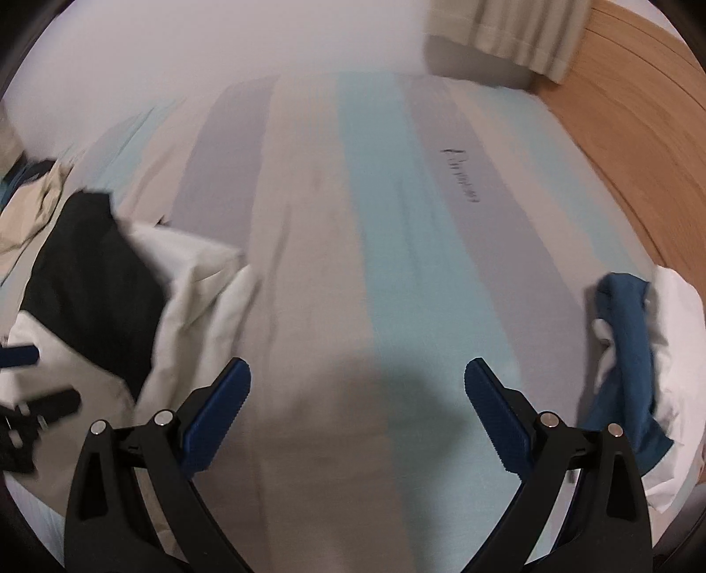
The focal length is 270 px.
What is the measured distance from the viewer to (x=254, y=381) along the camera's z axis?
22.7cm

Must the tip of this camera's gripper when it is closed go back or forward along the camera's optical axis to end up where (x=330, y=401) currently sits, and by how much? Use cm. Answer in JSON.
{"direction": "forward", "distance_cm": 9.5}

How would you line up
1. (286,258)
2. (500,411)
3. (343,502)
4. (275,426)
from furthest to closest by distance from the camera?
(286,258), (275,426), (343,502), (500,411)

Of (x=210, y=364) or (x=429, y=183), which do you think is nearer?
(x=210, y=364)

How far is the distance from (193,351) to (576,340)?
44.7cm

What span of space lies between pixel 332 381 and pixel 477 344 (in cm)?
15.7

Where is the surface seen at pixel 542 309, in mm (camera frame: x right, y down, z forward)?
(233, 29, 291)

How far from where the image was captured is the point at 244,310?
264mm

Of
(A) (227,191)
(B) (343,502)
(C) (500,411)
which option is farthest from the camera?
(A) (227,191)

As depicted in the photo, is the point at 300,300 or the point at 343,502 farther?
the point at 300,300

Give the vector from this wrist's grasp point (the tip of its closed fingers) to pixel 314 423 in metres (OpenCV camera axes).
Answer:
(-0.041, 0.082, 0.083)

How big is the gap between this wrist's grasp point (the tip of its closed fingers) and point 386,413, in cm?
12.2

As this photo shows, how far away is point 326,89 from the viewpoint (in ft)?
1.659

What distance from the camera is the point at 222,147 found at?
406 mm

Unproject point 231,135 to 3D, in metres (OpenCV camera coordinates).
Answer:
(-0.250, -0.294, 0.423)

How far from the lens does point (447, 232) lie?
343 mm

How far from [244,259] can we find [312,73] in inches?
23.41

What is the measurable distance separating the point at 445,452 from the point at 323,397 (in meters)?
0.122

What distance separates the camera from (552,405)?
0.746ft

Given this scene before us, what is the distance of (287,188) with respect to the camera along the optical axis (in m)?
0.362

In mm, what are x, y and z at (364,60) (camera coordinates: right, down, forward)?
(10, -640, 568)

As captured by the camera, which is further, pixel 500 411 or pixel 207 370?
pixel 207 370

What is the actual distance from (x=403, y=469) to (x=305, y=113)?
0.590 metres

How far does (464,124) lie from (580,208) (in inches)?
12.22

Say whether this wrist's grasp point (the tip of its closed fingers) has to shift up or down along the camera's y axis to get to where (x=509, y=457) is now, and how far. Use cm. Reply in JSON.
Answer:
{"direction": "down", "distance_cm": 1.9}

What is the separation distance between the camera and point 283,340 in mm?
252

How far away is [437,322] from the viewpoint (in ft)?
0.912
